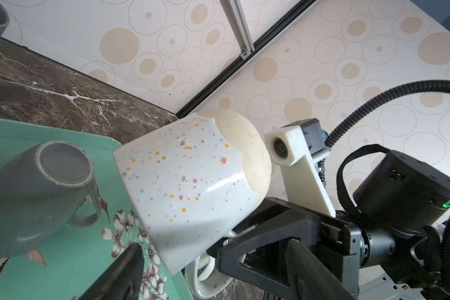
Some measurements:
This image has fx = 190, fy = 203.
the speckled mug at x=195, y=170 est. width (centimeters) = 8.6
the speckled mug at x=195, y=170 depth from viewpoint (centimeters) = 10.8
